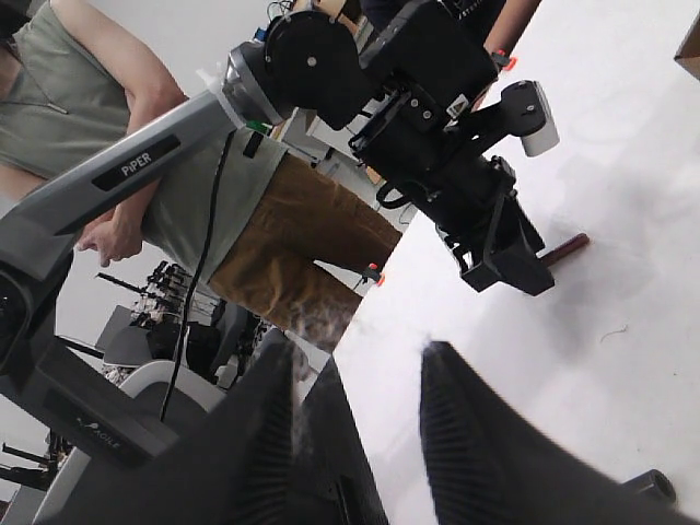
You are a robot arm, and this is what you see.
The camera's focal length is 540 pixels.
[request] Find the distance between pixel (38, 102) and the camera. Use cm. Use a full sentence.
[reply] The estimated depth of pixel (38, 102) from the camera is 87 centimeters.
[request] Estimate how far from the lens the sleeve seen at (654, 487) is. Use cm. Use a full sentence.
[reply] The sleeve seen at (654, 487) sits 28 centimeters from the camera.
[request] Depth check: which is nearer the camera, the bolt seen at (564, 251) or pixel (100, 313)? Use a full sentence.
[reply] Of the bolt seen at (564, 251) and pixel (100, 313), nearest the camera position is the bolt seen at (564, 251).
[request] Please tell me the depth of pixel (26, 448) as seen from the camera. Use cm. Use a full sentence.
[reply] The camera is separated from pixel (26, 448) by 299 centimeters.
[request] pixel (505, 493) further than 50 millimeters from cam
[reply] Yes.
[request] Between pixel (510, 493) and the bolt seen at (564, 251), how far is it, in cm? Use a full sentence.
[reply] distance from the bolt seen at (564, 251) to pixel (510, 493) is roughly 37 centimeters
